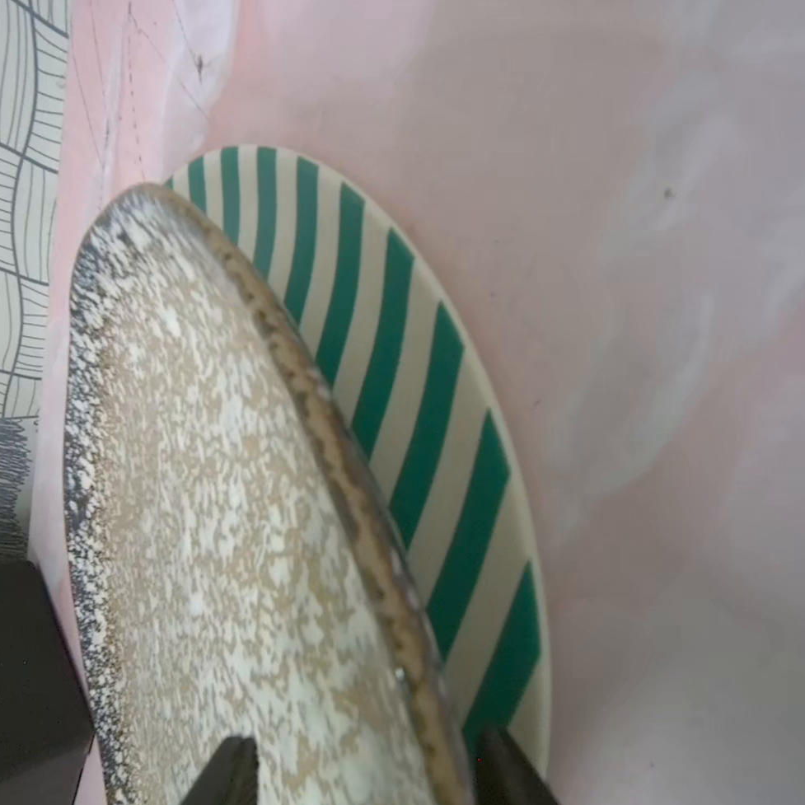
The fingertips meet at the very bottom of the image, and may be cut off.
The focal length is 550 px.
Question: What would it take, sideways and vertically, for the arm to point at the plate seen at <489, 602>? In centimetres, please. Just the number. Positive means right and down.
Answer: [2.6, -1.2]

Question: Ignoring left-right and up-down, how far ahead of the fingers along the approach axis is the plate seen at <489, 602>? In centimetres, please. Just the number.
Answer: 2.5

